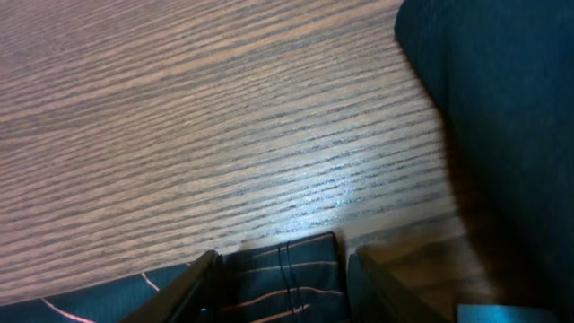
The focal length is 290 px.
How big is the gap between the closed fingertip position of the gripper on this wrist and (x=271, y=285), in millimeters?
15

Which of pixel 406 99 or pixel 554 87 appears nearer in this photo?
pixel 554 87

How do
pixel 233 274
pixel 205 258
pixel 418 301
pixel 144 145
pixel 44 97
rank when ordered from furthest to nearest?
pixel 44 97, pixel 144 145, pixel 233 274, pixel 205 258, pixel 418 301

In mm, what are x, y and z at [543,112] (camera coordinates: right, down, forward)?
(69, -13, 76)

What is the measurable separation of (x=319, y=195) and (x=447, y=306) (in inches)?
2.14

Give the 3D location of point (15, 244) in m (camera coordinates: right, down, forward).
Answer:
(-0.127, 0.040, 0.137)

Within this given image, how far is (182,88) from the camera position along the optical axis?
0.452 ft

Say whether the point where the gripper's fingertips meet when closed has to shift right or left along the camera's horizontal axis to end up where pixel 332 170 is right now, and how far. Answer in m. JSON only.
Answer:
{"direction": "right", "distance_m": 0.019}

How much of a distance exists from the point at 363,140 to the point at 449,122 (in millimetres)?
32

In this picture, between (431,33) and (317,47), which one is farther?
(317,47)

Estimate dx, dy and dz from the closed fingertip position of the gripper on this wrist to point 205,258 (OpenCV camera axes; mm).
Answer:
(-23, -6, -11)

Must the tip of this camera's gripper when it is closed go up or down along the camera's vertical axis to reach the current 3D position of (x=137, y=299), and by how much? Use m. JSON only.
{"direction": "down", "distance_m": 0.020}

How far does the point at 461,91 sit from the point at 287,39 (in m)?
0.076

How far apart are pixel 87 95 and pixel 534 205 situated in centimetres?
18.7

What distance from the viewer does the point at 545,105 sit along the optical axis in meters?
0.077

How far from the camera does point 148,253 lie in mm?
120

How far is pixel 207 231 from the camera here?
0.384ft

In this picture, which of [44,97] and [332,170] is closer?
[332,170]

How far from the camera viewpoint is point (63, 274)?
0.127m

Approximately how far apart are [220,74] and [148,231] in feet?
0.250

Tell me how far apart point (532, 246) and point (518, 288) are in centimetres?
2.9

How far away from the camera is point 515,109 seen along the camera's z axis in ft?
0.258

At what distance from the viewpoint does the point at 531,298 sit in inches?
3.47

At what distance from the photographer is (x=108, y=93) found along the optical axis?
147 mm

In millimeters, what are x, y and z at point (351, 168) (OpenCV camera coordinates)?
(25, 3, 110)

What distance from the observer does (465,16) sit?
9.1 cm

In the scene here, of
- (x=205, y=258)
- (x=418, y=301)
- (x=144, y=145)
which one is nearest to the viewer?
(x=418, y=301)
